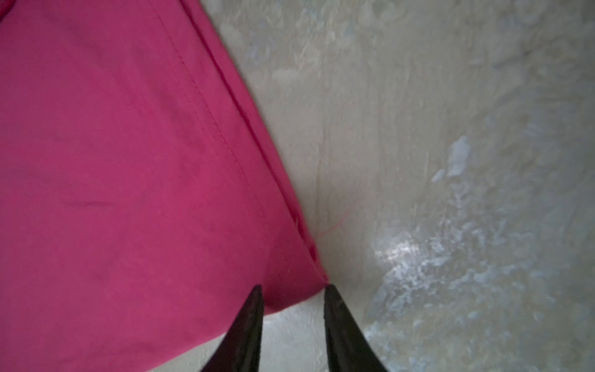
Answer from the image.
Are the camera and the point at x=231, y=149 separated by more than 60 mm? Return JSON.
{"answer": true}
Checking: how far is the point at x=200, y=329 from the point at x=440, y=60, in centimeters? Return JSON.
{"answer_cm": 16.7}
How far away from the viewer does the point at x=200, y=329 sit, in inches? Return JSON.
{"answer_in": 4.4}
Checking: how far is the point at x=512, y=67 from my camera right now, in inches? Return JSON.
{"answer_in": 3.4}
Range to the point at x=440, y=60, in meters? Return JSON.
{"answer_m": 0.088}
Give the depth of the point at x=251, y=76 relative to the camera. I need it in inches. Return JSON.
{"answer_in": 3.9}
